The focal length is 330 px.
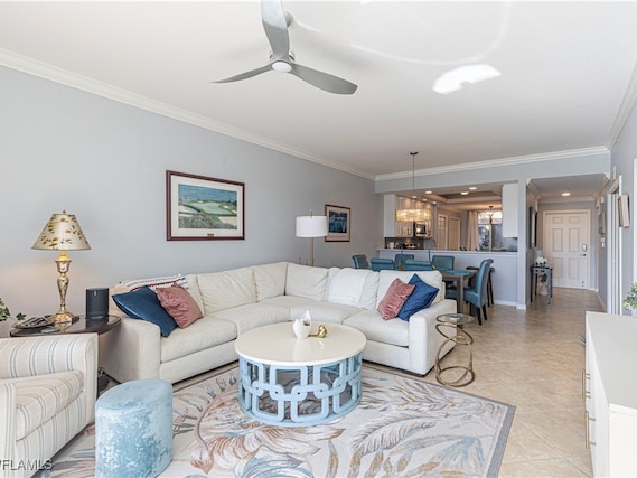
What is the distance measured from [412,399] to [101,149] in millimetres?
3507

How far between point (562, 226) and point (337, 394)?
8836mm

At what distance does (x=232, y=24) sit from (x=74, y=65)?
1562 mm

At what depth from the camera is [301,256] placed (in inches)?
217

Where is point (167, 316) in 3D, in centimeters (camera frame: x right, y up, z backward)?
(-131, -67, -298)

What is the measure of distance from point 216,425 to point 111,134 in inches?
109

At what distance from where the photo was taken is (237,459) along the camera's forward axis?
192 centimetres

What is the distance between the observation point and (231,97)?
3.39 meters

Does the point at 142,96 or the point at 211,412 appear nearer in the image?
the point at 211,412

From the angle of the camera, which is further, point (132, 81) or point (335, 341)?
point (132, 81)

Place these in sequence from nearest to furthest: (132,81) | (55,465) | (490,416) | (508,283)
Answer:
(55,465), (490,416), (132,81), (508,283)

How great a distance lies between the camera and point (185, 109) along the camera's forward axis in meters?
3.73

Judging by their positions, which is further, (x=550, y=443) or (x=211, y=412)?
(x=211, y=412)

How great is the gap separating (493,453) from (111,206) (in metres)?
3.63

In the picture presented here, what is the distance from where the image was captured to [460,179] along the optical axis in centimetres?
615

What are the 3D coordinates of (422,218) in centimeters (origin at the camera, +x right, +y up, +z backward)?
(239, 46, -753)

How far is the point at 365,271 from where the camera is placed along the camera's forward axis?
4.09 m

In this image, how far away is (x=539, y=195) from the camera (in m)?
7.59

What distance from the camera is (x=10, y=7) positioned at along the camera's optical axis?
214 cm

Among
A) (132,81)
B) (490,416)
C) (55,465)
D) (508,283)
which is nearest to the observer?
(55,465)

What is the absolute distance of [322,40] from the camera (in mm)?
2349

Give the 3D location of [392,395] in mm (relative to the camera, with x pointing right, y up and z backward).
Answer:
(591, -1243, -2627)

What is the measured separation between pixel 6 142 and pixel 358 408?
336cm
